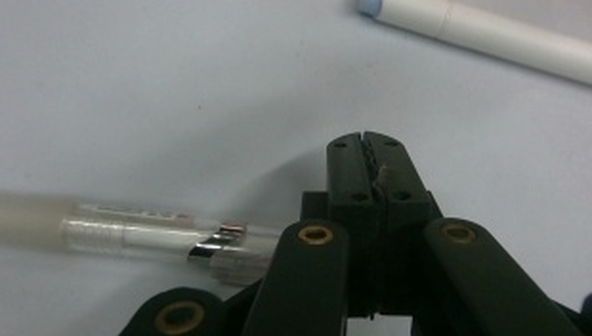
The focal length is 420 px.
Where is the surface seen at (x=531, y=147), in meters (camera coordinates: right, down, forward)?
(0.075, -0.006, 0.127)

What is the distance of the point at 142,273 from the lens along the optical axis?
0.362 ft

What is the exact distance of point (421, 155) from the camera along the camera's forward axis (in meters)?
0.125

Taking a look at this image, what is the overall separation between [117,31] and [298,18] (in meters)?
0.059

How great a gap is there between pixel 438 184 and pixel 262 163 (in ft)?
0.172

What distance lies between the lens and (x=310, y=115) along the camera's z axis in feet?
0.420

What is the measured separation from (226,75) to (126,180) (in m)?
0.043

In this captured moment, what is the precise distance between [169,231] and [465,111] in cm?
9.6

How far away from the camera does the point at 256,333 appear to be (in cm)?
5.2

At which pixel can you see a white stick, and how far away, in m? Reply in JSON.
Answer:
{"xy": [537, 44], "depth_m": 0.128}

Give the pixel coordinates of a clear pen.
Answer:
[81,233]

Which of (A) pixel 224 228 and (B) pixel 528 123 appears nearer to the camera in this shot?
(A) pixel 224 228

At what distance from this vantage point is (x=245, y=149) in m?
0.123

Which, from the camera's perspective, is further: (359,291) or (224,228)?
(224,228)

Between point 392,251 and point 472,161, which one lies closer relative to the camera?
point 392,251

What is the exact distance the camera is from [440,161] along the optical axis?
0.407 ft

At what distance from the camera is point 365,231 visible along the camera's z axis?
0.245 ft

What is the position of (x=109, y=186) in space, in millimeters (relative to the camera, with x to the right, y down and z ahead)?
(-51, 5, 118)

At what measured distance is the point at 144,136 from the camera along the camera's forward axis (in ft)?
0.406
